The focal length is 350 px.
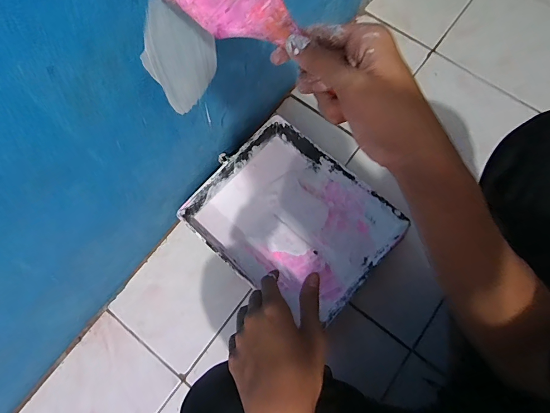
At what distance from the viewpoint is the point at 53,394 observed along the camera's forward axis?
613 mm

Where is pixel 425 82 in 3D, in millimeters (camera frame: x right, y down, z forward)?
(333, -276, 796)

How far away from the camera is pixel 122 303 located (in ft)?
2.187

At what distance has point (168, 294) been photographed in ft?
2.225

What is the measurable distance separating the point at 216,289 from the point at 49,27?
21.09 inches

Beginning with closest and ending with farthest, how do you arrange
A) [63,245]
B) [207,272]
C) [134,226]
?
[63,245] → [134,226] → [207,272]

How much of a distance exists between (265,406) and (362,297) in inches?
17.84

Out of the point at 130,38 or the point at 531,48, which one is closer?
the point at 130,38

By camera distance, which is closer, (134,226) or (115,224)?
(115,224)

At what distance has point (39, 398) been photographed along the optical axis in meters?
0.609

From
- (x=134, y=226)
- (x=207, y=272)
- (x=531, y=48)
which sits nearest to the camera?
(x=134, y=226)

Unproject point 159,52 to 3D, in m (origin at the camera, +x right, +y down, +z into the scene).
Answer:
(-0.119, -0.159, 0.348)

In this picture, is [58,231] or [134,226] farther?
[134,226]

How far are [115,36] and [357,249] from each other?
0.534 m

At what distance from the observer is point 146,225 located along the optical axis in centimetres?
59.3

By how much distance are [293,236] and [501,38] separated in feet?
2.257

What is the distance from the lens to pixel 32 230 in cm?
36.3

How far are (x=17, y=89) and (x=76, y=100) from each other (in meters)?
0.055

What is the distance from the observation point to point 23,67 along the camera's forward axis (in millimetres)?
237

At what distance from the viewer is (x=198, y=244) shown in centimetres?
68.4

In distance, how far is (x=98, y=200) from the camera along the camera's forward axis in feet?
1.404

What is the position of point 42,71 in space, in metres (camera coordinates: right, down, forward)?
(-0.177, -0.103, 0.251)

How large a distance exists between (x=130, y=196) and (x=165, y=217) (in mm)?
164
